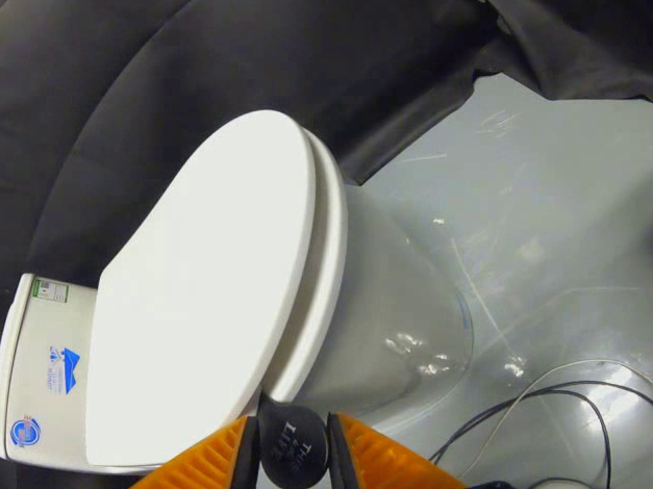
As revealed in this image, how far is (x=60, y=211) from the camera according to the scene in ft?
1.919

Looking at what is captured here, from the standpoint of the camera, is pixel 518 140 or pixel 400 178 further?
pixel 400 178

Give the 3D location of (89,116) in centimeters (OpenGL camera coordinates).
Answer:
(-42.8, 29.8, -48.6)

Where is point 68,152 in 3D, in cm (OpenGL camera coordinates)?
(-49.4, 23.1, -51.1)

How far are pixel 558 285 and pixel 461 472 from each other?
387 millimetres

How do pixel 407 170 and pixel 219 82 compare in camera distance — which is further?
pixel 407 170

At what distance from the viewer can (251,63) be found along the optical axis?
1.818 feet

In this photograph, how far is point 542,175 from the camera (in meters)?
0.537

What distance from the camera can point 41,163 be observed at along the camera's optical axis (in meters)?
0.493

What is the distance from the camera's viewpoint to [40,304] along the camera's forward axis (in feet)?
1.318

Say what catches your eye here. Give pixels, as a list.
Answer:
- dark round knob [293, 446]

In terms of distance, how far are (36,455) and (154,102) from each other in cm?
69.5

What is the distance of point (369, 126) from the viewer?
29.90 inches

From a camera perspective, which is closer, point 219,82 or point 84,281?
point 219,82

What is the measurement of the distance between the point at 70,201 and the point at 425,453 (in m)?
0.912

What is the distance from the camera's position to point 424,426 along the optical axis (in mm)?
505

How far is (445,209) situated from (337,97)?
13.75 inches

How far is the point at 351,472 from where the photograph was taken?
85 mm
